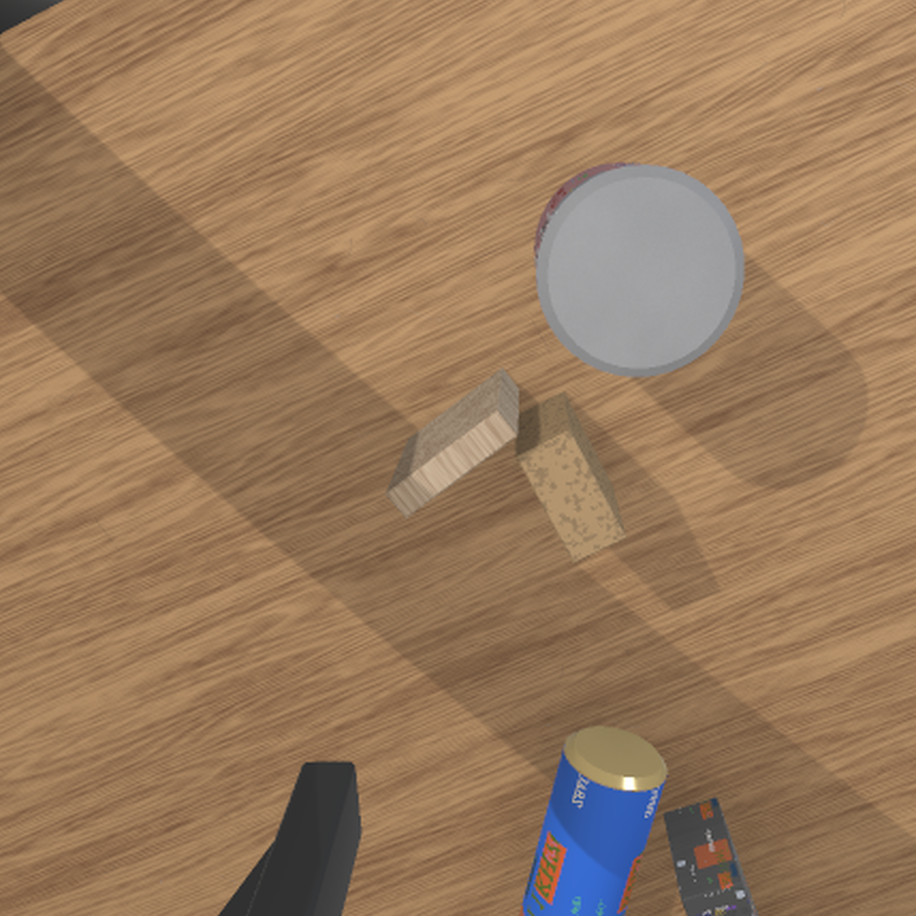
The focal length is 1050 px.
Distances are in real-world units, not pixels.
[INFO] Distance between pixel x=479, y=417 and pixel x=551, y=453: 3.3 centimetres
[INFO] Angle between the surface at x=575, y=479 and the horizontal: 0°
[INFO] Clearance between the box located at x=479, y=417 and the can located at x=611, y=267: 3.8 centimetres
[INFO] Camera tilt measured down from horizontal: 74°
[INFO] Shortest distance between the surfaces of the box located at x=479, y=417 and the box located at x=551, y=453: 0.9 centimetres
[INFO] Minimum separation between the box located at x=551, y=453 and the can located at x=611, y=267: 3.2 centimetres
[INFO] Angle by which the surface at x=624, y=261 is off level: 0°
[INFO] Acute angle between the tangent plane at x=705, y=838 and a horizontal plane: 90°
